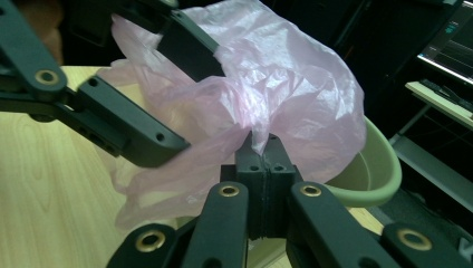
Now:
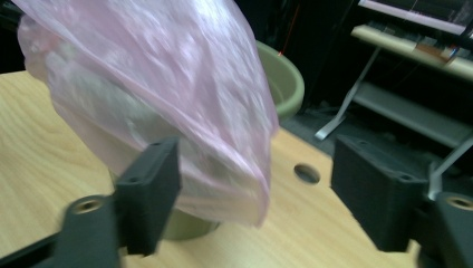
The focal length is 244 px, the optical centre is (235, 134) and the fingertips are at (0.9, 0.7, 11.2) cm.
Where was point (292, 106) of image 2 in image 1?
[385, 196]
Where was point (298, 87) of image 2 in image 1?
[395, 174]
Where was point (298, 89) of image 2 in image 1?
[394, 177]
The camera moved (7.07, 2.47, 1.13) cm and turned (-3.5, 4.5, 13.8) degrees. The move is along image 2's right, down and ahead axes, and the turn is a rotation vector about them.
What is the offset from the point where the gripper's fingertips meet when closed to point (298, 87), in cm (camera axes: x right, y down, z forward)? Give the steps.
In image 1: (395, 174)
Lens distortion: small
With the camera's turn undone = (395, 174) rotated by (3.5, -4.5, -13.8) degrees = (371, 122)
Disparity in x = 371 − 298 = 73 px
Pixels from centre = 371 − 235 = 136 px
Depth = (focal length × move right − pixels from centre × move ahead) ÷ disparity = (244 × 7.07 − 136 × 1.13) ÷ 73 = (1725.08 − 153.68) ÷ 73 = 1571.4 ÷ 73 = 21.5 cm
Right of the camera = (x − centre x) × depth ÷ focal length = (298 − 235) × 21.5 ÷ 244 = 5.6 cm
Down from the camera = (y − centre y) × depth ÷ focal length = (87 − 134) × 21.5 ÷ 244 = -4.1 cm
Offset = (right, down, depth) − fingertips = (5.6, -4.1, 21.5) − (0.9, 0.7, 11.2) = (4.7, -4.8, 10.3) cm
Would closing now pinch that exact spot? no
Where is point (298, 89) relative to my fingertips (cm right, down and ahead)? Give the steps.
In image 1: (394, 177)
Lens distortion: small
With the camera's turn undone = (394, 177) rotated by (3.5, -4.5, -13.8) degrees = (371, 125)
Disparity in x = 371 − 298 = 73 px
Pixels from centre = 371 − 235 = 136 px
Depth = (focal length × move right − pixels from centre × move ahead) ÷ disparity = (244 × 7.07 − 136 × 1.13) ÷ 73 = (1725.08 − 153.68) ÷ 73 = 1571.4 ÷ 73 = 21.5 cm
Right of the camera = (x − centre x) × depth ÷ focal length = (298 − 235) × 21.5 ÷ 244 = 5.6 cm
Down from the camera = (y − centre y) × depth ÷ focal length = (89 − 134) × 21.5 ÷ 244 = -4.0 cm
Offset = (right, down, depth) − fingertips = (5.6, -4.0, 21.5) − (0.9, 0.7, 11.2) = (4.7, -4.7, 10.3) cm
Would closing now pinch that exact spot? no
